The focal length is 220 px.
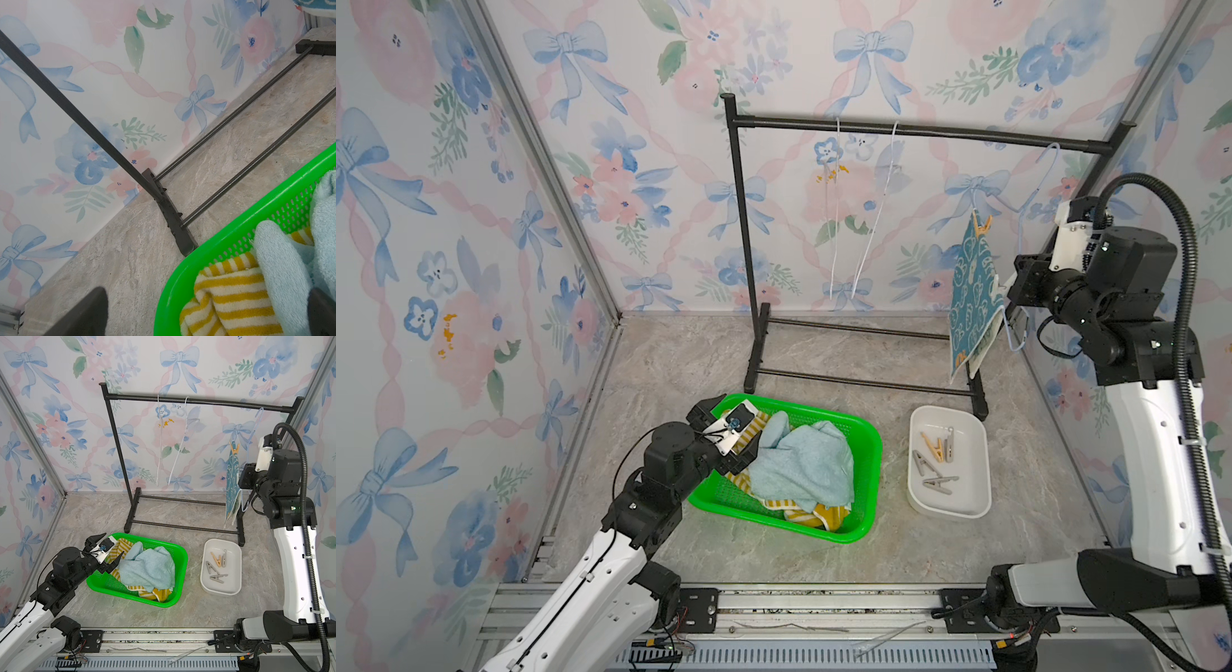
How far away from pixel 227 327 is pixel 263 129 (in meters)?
0.394

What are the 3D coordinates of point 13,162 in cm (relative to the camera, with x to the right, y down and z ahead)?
(-30.5, -0.9, 51.6)

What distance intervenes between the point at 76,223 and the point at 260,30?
73.7 cm

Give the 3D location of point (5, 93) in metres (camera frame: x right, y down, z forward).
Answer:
(-0.293, -0.129, 0.479)

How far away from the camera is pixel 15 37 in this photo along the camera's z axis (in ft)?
1.509

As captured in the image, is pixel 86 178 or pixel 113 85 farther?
pixel 86 178

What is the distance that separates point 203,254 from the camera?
25.0cm

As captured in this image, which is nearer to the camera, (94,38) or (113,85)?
(94,38)

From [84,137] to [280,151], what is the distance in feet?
1.442

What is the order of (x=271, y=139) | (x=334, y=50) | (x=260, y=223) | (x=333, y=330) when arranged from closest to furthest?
(x=333, y=330), (x=260, y=223), (x=271, y=139), (x=334, y=50)

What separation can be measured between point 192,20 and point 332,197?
0.541 m

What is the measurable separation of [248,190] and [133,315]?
11.10 inches

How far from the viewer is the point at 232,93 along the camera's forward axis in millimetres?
662

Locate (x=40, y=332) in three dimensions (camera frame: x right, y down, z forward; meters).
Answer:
(-0.248, 0.312, 0.487)

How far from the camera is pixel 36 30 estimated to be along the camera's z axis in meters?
0.466

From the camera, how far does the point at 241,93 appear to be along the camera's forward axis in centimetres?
65.5

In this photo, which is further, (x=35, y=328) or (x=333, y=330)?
(x=35, y=328)

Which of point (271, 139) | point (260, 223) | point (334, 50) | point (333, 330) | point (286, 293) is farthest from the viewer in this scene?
point (334, 50)

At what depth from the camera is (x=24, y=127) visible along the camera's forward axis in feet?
1.654

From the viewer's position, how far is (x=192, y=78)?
1.973 feet

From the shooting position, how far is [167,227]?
45.5cm

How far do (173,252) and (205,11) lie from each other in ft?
1.829

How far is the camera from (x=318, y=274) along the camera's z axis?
15.7 centimetres
